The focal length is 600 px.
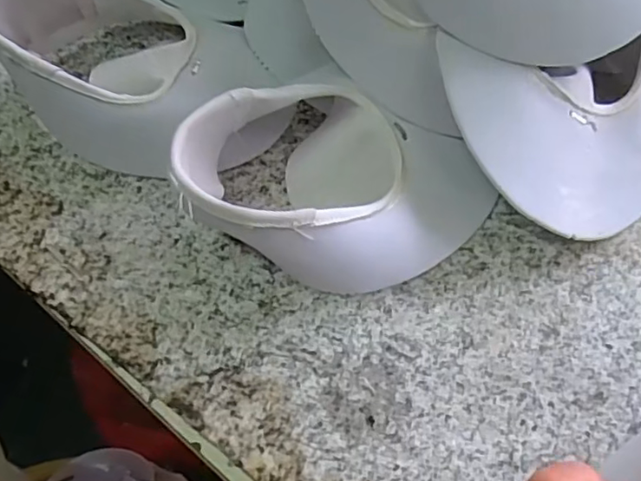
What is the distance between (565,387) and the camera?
0.817 feet

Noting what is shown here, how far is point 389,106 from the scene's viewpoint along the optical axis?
0.29 m

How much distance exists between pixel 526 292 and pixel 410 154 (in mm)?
85

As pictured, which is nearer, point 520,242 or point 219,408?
point 219,408

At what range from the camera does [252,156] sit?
323 mm

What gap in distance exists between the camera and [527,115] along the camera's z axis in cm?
26.5

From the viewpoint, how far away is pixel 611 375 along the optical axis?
25.0 cm

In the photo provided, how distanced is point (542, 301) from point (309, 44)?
17.7 centimetres

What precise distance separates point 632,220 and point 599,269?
0.103 ft

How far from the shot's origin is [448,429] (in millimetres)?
246

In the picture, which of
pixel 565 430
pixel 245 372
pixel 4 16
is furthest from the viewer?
pixel 4 16

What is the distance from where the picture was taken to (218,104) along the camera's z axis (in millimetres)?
270

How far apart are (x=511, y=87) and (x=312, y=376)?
157 mm

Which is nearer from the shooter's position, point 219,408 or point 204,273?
point 219,408

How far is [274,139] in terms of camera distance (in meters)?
0.33

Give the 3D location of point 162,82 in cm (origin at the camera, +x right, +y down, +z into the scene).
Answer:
(-8.2, -8.3, 31.8)

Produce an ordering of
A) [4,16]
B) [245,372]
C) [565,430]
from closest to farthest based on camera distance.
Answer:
[565,430]
[245,372]
[4,16]

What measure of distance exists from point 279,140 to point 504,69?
0.12m

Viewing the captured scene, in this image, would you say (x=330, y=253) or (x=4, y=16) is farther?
(x=4, y=16)

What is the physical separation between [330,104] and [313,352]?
0.14m

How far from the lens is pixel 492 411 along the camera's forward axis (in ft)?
0.81

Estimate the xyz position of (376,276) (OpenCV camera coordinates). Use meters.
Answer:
(0.026, 0.017, 0.276)

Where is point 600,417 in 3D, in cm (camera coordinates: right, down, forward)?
(11.7, 7.3, 24.2)
